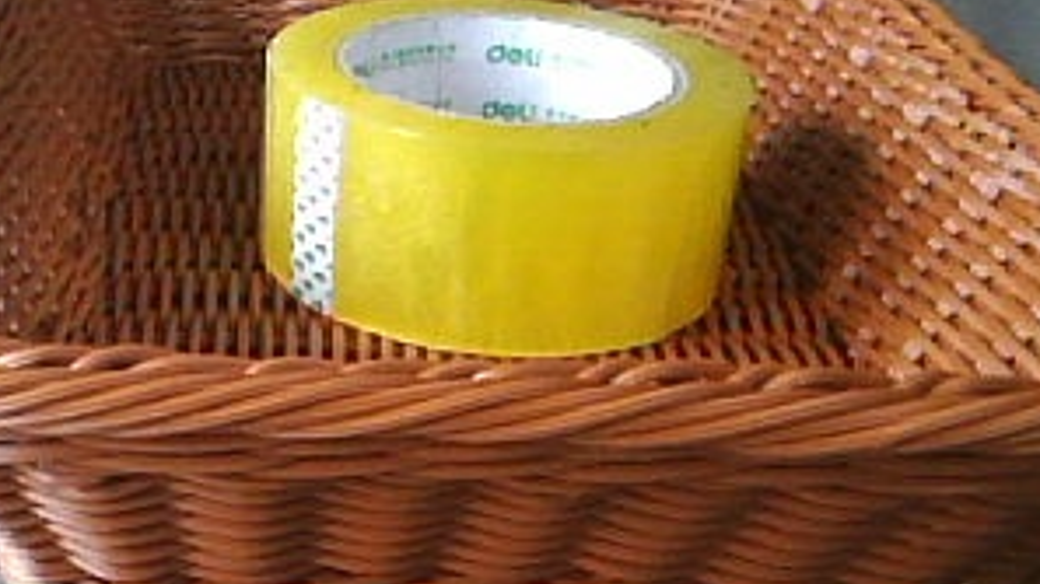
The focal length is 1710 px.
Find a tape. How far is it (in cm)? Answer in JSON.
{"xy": [502, 173], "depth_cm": 34.8}
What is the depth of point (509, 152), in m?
0.347
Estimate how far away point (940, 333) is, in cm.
35.4
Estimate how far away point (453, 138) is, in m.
0.350
